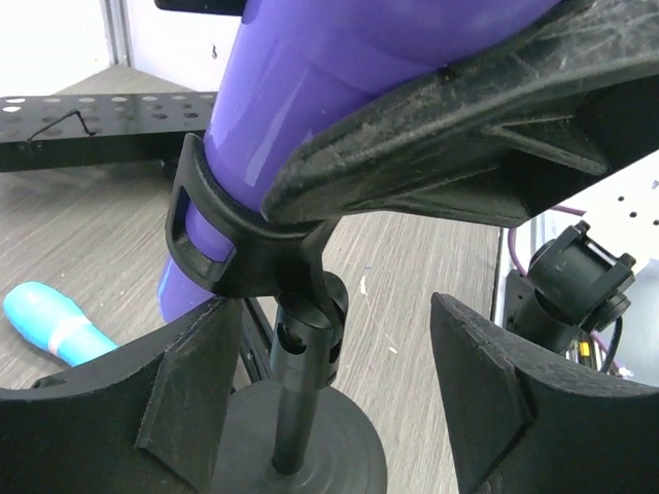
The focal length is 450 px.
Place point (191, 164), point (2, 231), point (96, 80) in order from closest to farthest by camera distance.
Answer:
1. point (191, 164)
2. point (2, 231)
3. point (96, 80)

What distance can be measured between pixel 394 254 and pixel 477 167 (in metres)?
0.465

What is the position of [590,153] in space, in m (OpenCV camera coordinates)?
(0.058, -0.021, 0.096)

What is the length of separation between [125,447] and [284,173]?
0.050 metres

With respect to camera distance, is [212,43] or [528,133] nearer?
[528,133]

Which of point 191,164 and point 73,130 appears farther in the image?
point 73,130

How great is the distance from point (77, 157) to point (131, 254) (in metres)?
0.113

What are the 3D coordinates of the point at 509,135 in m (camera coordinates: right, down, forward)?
(0.032, -0.020, 0.078)

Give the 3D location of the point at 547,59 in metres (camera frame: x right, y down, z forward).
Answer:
(0.032, -0.027, 0.063)

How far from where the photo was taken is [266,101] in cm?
7.9

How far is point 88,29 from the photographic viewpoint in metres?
0.737

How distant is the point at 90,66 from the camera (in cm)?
76.9

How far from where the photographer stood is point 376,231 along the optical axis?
23.18 inches

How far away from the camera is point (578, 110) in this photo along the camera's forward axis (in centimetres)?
9.7

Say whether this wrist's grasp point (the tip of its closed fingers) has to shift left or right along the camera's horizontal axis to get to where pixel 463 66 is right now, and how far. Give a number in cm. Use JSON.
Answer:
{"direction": "right", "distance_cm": 1.7}

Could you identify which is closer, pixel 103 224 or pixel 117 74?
pixel 103 224

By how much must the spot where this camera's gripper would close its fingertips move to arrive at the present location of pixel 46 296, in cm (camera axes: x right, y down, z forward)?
(-24.3, 2.4, 23.4)

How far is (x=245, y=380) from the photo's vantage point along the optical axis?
0.401m

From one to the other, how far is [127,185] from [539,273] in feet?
1.604

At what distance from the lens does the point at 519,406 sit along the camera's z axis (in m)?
0.074

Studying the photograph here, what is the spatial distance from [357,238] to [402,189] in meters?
0.488

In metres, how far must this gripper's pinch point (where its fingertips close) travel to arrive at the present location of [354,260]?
0.394

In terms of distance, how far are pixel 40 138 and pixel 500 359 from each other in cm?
49.7

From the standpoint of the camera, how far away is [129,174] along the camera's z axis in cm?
58.4

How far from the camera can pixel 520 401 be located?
0.074 metres

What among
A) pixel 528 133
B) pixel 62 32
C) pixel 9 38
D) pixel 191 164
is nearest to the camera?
pixel 528 133

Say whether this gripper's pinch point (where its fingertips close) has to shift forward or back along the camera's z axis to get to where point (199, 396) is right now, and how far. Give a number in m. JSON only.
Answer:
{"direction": "back", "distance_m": 0.044}
